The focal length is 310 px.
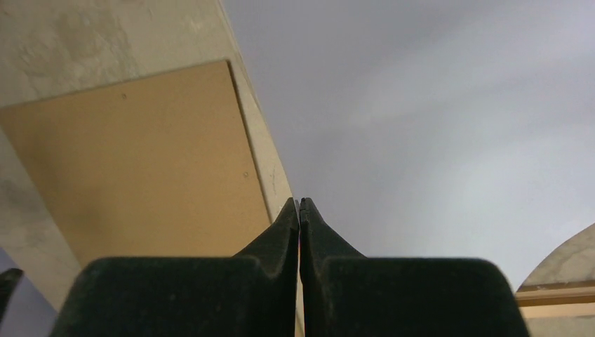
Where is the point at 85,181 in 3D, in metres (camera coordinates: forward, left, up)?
(0.355, 0.256, -0.009)

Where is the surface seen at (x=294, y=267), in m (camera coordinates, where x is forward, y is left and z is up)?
(0.069, 0.002, -0.021)

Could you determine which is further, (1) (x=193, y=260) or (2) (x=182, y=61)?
(2) (x=182, y=61)

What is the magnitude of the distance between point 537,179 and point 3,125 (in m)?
0.551

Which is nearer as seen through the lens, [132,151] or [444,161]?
[444,161]

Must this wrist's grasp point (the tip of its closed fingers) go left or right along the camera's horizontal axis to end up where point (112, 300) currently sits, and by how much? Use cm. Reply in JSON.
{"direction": "left", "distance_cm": 1.8}

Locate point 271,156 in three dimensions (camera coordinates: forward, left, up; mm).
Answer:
(289, 30, 17)

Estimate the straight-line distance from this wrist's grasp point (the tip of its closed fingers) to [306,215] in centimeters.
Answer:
3.4

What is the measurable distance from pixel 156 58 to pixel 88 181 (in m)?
0.184

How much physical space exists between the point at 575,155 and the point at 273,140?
0.244 metres

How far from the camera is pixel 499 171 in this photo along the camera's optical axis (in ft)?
0.819

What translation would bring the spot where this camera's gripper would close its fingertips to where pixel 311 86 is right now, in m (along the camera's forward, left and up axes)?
(0.105, -0.009, 0.088)

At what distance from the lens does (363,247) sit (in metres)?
0.309

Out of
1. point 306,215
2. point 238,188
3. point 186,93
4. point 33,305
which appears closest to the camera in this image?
point 306,215

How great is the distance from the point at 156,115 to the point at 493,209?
0.324 meters

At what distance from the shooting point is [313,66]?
0.248 meters

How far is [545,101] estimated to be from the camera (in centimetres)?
22.2

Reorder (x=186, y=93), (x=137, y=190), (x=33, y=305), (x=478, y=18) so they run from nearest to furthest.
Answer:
(x=478, y=18)
(x=186, y=93)
(x=137, y=190)
(x=33, y=305)

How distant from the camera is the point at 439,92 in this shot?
23.5 centimetres

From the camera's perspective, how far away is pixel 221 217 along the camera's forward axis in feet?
1.088

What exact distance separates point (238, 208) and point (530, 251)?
0.279 metres

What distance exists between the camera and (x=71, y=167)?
0.352 metres

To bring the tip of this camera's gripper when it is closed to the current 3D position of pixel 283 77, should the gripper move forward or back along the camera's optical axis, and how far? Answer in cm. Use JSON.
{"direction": "forward", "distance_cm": 10.7}

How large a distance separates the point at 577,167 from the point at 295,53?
0.788ft

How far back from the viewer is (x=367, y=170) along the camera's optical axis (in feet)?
0.902

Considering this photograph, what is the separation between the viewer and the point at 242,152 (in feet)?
0.961

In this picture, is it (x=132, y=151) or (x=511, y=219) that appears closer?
(x=511, y=219)
